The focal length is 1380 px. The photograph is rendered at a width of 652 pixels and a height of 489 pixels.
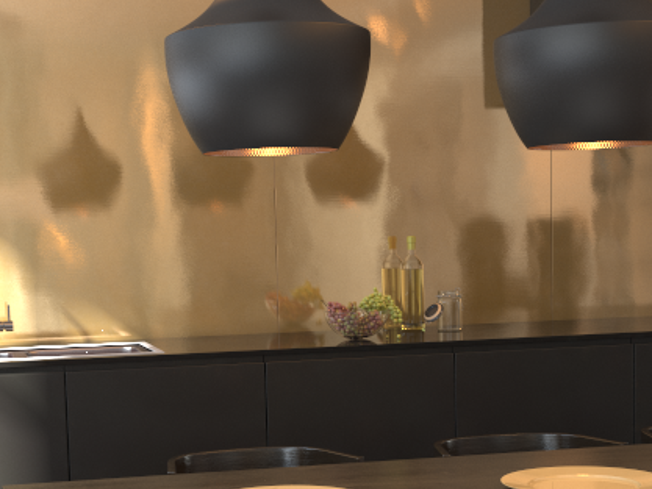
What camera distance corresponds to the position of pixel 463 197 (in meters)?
5.25

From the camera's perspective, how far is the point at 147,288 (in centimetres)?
494

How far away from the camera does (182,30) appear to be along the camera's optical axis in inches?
106

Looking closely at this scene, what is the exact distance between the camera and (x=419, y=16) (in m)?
5.21

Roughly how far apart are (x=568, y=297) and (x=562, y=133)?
2567 millimetres

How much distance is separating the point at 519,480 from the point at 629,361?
5.64 ft

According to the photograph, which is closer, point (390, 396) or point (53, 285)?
point (390, 396)

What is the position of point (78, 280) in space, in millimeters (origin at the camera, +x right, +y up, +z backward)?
(-877, -126, -4881)

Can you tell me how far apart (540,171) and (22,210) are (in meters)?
1.94

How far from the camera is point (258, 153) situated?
2.95 meters

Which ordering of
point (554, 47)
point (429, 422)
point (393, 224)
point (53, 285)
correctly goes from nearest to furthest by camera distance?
1. point (554, 47)
2. point (429, 422)
3. point (53, 285)
4. point (393, 224)

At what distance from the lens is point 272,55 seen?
2616 millimetres

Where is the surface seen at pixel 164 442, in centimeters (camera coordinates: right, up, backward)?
(-50, -62, -425)

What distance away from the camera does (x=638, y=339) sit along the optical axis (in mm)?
4691

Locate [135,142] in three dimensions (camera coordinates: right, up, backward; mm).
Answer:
(-678, 358, -4937)

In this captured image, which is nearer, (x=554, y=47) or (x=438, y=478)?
(x=554, y=47)

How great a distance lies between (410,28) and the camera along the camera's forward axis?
520cm

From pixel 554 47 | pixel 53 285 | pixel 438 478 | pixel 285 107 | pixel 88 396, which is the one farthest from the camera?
pixel 53 285

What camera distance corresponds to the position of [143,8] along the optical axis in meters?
4.95

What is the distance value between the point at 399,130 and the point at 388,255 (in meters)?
0.46

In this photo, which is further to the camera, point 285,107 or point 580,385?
point 580,385

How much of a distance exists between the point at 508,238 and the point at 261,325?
1.01 meters

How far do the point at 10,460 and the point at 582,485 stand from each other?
1.89m
